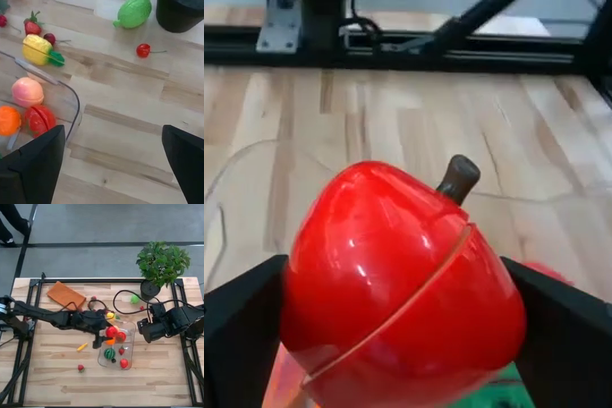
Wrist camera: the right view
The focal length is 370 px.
The gap from the gripper tips to the red apple at <400, 284> is around 4 centimeters.
